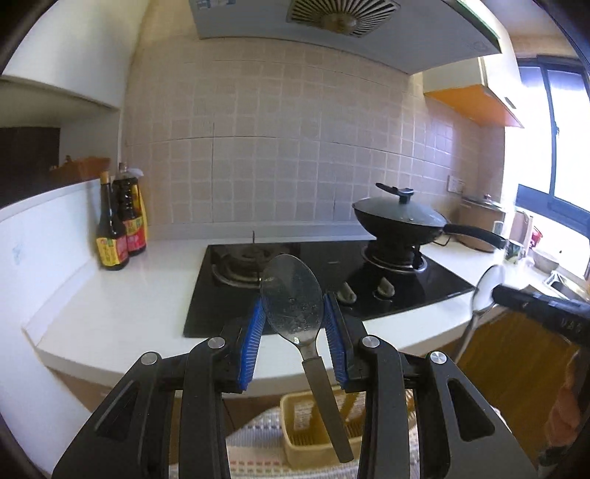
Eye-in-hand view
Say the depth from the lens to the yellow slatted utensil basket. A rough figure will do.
Looks like 9 in.
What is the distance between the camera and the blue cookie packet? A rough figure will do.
There isn't a blue cookie packet in this view.
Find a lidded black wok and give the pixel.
(401, 220)
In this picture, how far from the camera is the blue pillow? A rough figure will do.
The camera can't see the blue pillow from here.
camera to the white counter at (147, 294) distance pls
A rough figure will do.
16 in from the camera.
